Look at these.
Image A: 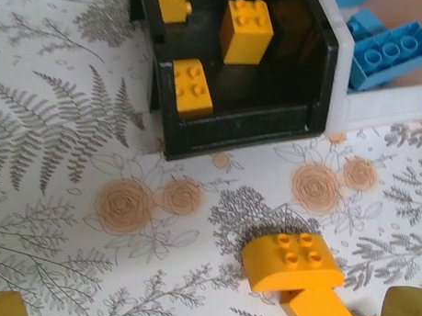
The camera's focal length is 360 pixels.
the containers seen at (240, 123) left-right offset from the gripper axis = 3 cm right.
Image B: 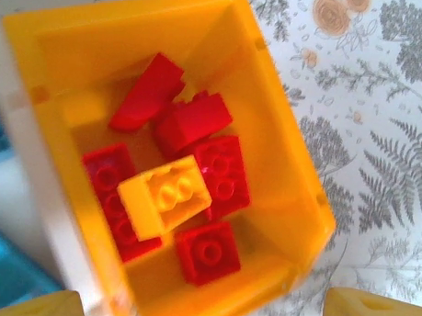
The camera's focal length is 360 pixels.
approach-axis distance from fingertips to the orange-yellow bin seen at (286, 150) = 11 cm.
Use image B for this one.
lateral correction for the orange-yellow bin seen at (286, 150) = 4 cm right.
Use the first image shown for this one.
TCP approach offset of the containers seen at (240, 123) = 16 cm.
